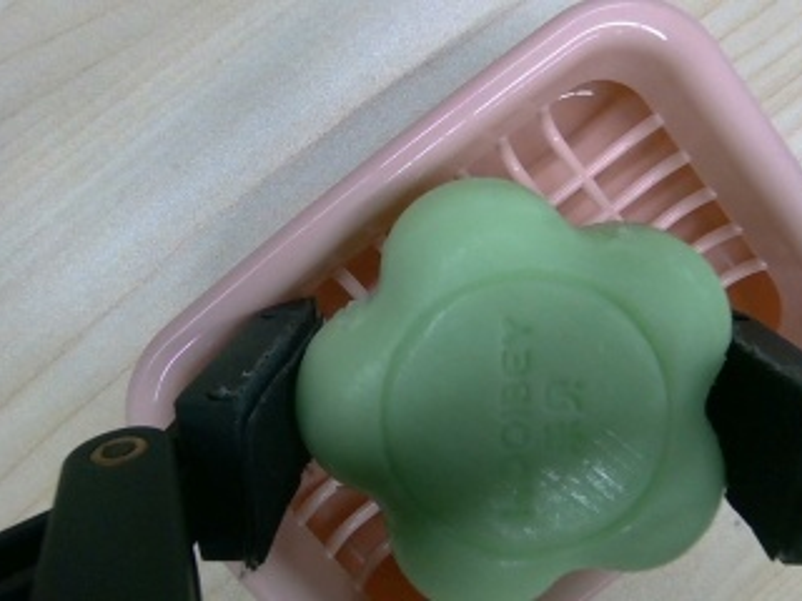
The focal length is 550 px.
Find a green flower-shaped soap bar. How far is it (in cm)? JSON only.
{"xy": [505, 381], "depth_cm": 7.2}
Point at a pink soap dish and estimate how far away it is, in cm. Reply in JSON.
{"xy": [610, 116], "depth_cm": 11.2}
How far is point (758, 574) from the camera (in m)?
0.135
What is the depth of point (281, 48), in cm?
11.7
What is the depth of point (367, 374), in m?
0.071
